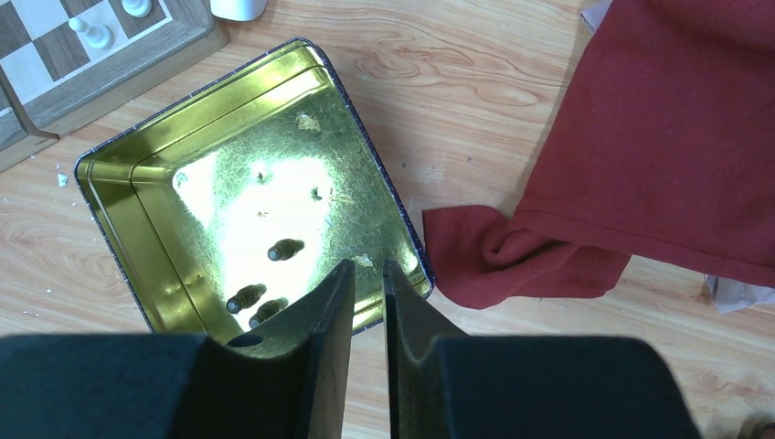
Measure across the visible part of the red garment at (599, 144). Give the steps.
Real span ~ 17.2 cm
Edge pixels: (599, 27), (599, 294)
Apparent span = 294 - 27 = 267 px
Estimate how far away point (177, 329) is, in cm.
25.9
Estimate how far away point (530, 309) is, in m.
0.279
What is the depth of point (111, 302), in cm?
29.7
